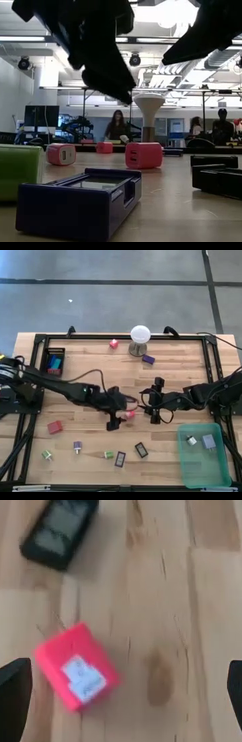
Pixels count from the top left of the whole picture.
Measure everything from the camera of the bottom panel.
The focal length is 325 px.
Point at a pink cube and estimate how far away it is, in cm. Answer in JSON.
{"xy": [77, 666], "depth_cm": 17.0}
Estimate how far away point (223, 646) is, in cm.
21.5
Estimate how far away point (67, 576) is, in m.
0.22
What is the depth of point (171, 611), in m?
0.22
